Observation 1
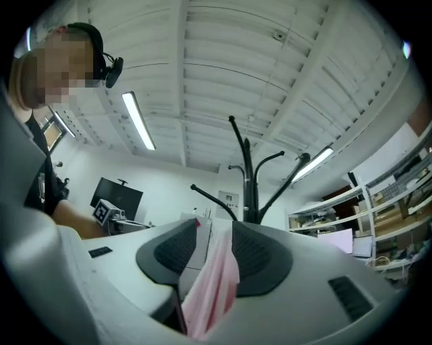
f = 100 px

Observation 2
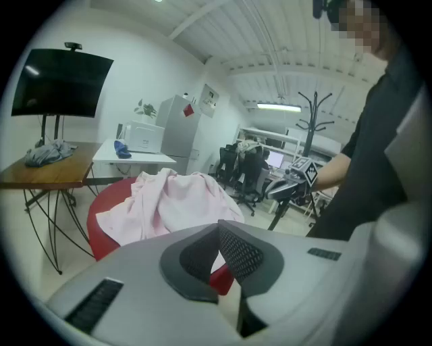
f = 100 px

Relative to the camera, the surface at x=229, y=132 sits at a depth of 9.4ft.
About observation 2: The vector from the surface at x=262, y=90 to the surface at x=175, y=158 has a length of 9.1ft.
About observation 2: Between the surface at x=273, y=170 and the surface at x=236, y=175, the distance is 3.3ft.
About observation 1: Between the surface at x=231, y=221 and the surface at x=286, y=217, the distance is 5.0ft.
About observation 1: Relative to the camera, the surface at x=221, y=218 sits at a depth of 6.1ft.
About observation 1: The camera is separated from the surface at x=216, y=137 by 6.1ft.
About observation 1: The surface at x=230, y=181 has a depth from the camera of 7.5ft.
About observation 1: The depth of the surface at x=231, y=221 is 6.1ft.
